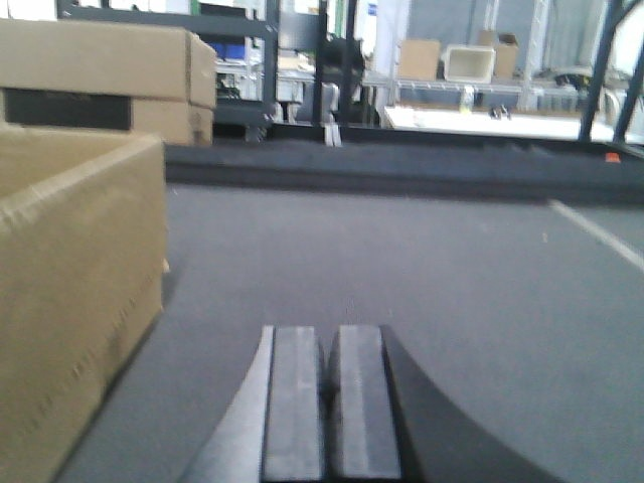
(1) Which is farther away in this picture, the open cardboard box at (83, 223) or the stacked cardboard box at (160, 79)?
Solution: The stacked cardboard box.
